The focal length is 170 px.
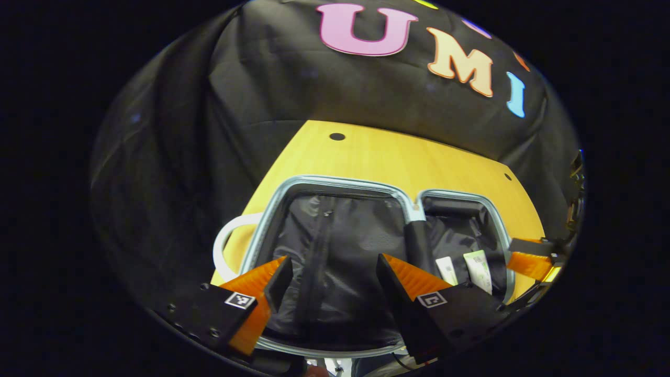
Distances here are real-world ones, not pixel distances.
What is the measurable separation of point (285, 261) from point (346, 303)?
0.407 ft

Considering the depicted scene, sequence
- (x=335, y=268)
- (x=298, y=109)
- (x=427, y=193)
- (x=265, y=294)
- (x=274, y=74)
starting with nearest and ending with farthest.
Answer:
(x=265, y=294), (x=335, y=268), (x=427, y=193), (x=274, y=74), (x=298, y=109)

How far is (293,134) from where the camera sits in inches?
24.93

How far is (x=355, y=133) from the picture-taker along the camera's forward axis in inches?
21.96

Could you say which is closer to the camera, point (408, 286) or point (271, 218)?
point (408, 286)

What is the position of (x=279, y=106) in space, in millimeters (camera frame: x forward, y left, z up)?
(529, 211, 366)

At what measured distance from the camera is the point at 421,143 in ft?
1.835

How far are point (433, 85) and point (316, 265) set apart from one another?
66.7 centimetres

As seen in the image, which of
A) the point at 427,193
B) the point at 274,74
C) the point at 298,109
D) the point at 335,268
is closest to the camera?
the point at 335,268

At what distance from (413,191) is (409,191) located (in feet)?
0.039

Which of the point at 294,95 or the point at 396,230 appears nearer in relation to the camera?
the point at 396,230

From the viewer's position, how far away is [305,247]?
0.752 ft

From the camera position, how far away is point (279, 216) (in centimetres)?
24.0

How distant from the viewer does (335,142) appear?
0.505m

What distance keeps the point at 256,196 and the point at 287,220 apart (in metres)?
0.124

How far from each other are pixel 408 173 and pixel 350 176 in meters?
0.162

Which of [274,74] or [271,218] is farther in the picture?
[274,74]

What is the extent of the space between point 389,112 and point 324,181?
43.8 centimetres

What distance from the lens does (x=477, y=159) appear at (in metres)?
0.542

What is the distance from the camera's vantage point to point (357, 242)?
24.0 cm

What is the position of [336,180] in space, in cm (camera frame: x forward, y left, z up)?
(28.6, -0.2, 2.2)

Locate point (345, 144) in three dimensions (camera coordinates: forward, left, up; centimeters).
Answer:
(49.6, -3.2, 16.7)

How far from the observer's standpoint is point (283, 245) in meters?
0.226
